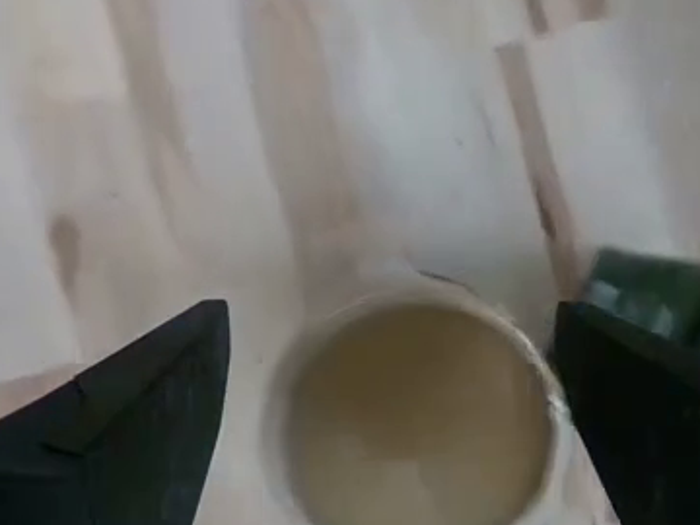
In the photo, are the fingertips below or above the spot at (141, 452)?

Above.

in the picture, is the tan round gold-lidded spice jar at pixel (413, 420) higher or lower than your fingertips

Lower.

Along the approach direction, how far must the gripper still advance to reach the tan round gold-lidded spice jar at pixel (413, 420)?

About 6 mm.

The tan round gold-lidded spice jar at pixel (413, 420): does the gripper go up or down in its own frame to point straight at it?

Down.

